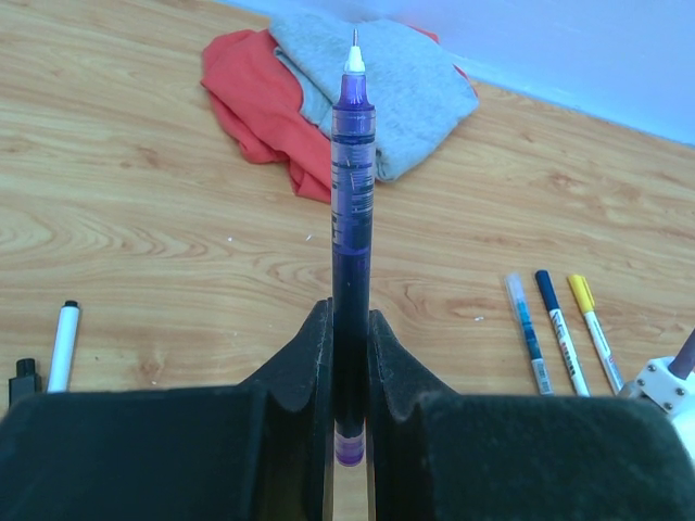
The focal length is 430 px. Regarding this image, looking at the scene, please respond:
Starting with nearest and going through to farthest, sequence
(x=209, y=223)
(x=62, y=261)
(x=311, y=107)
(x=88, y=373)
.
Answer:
(x=88, y=373) → (x=62, y=261) → (x=209, y=223) → (x=311, y=107)

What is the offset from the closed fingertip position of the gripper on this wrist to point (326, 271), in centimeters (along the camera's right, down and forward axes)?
(-2.2, -1.2, 19.8)

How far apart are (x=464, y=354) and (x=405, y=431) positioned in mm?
324

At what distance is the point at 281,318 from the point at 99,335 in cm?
11.9

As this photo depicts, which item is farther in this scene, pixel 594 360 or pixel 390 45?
pixel 390 45

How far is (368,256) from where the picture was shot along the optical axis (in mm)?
104

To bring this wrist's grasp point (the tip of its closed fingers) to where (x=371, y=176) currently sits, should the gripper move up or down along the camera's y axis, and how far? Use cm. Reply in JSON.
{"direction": "up", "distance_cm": 3.8}

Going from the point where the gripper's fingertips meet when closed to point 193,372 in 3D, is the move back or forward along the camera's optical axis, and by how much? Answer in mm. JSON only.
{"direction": "forward", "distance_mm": 127}

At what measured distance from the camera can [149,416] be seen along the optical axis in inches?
1.32

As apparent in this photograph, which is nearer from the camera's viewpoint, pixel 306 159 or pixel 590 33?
pixel 306 159

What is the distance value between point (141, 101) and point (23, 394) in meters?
0.26

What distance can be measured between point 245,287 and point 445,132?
0.886 feet

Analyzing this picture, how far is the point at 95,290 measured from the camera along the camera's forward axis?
28.1cm

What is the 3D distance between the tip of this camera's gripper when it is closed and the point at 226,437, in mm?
114

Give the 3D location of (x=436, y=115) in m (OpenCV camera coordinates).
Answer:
(0.086, -0.157, 0.446)

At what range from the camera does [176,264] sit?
1.013 ft

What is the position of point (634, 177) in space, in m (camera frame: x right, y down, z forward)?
(0.389, -0.121, 0.582)

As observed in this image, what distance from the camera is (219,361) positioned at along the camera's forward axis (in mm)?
285

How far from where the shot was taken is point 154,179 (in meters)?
0.34

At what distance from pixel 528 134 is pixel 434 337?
1.118 ft

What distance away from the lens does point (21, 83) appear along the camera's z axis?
339mm

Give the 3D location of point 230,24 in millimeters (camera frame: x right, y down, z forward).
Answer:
(-135, -263, 460)

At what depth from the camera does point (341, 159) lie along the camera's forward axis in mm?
91

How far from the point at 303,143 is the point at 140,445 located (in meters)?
0.35

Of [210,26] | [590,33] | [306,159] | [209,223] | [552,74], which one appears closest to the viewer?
[209,223]

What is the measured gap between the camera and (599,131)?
614 millimetres

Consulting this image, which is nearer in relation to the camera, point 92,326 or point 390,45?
point 92,326
